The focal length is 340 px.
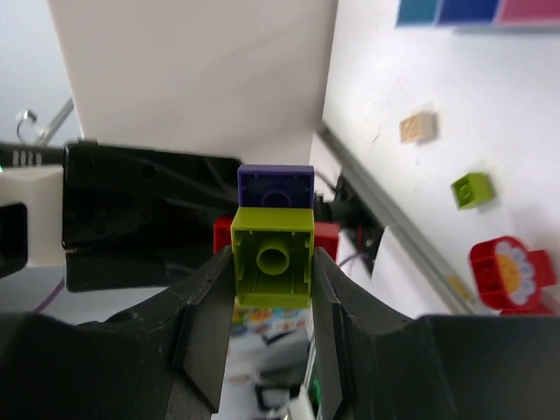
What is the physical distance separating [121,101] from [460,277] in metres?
0.722

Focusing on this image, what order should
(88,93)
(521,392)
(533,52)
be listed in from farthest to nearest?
(88,93) > (533,52) > (521,392)

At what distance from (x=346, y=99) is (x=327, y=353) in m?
0.674

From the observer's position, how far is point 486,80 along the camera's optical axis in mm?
359

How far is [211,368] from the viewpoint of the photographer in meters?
0.096

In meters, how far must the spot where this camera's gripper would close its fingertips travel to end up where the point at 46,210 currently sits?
0.136

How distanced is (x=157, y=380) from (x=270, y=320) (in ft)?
3.281

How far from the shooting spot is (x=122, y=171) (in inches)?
7.37

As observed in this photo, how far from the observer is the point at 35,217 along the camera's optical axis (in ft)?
0.613

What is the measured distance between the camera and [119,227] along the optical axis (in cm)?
20.9

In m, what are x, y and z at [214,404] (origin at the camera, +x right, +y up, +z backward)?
(-0.022, -0.058, -0.101)

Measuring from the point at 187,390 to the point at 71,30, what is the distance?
30.61 inches

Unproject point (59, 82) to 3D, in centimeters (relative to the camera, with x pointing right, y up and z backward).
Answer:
(-107.0, 58.4, -158.8)

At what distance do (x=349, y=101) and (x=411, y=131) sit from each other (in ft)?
0.844

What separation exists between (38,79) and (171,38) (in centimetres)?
129.3

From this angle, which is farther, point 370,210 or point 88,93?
point 88,93

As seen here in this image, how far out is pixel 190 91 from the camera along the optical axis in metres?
0.752

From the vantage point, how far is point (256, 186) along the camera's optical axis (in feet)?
0.477

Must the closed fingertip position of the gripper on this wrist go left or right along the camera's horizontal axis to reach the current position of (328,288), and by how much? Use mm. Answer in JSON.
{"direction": "right", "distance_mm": 17}

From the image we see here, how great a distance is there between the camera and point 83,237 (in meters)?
0.201

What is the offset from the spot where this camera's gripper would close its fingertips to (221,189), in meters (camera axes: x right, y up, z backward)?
(-0.032, 0.030, -0.050)

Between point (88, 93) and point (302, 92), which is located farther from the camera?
point (302, 92)

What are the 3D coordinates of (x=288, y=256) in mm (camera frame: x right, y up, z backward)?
(0, -19, -130)

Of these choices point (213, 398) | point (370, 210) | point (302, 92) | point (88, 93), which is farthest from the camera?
point (302, 92)

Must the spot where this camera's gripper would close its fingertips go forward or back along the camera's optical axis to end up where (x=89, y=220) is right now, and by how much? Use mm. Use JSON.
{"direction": "forward", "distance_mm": 51}

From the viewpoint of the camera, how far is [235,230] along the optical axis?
131 millimetres

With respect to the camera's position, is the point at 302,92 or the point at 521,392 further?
the point at 302,92
